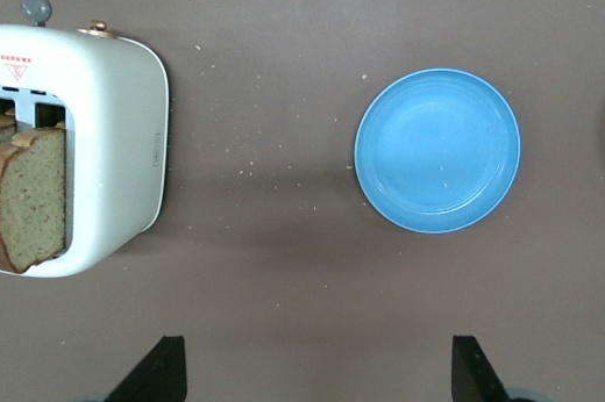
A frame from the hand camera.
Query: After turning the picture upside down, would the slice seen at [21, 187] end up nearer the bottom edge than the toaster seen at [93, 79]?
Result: no
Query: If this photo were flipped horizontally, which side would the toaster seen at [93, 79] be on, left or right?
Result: right
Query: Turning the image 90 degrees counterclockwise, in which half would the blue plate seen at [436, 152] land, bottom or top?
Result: top
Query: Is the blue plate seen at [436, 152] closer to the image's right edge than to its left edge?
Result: yes
